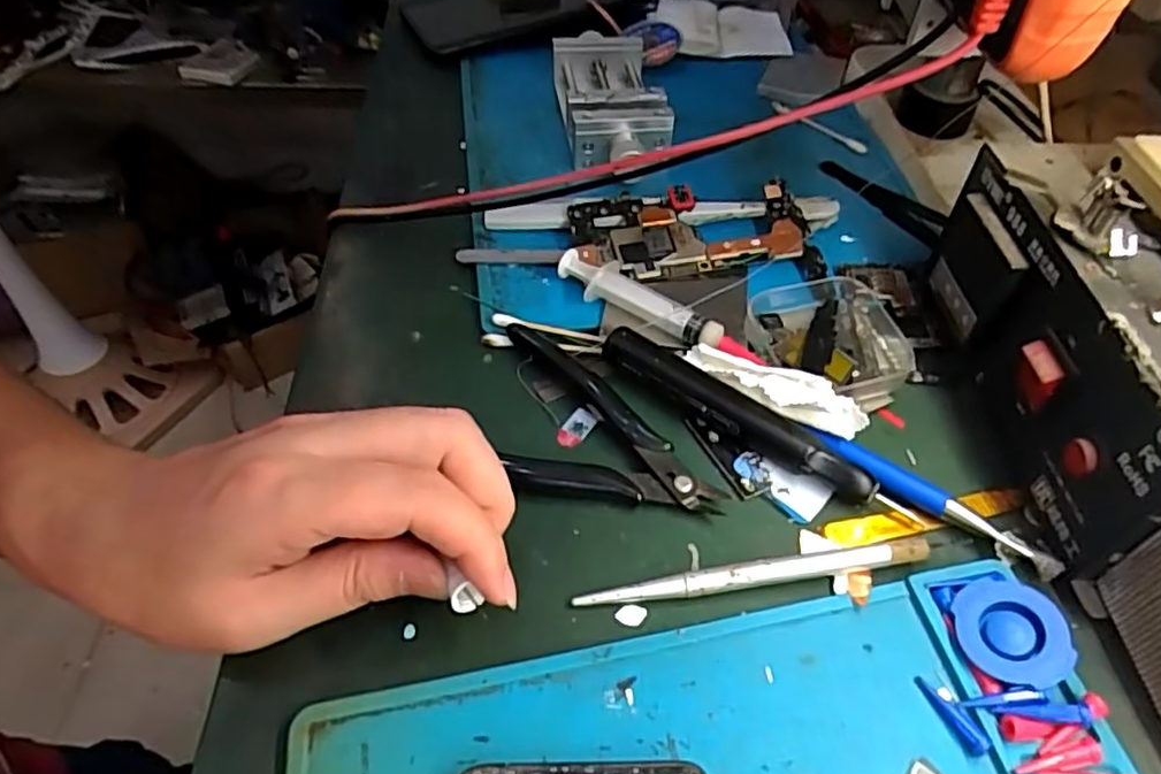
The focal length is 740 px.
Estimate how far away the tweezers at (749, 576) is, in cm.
26.2
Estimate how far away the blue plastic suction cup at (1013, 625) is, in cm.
25.0
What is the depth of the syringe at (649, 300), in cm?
34.0
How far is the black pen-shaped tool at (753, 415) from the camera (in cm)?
30.4
